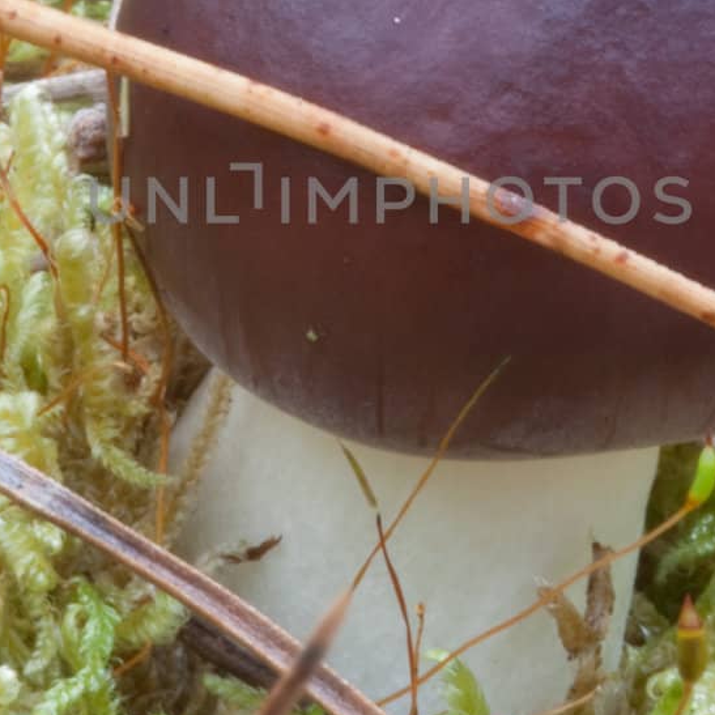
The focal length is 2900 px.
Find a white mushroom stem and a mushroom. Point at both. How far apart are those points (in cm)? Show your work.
White mushroom stem: pixel (430, 549), depth ~ 11.4 cm
Mushroom: pixel (570, 85), depth ~ 9.8 cm
Offset in the image plane ~ 1.8 cm
Depth offset = 11.4 - 9.8 = 1.6 cm
Distance = sqrt(offset in the image plane**2 + depth offset**2) = sqrt(1.8**2 + 1.6**2) = 2.4 cm
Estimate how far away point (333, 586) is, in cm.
11.6
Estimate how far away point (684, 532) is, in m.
0.124
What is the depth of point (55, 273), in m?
0.120
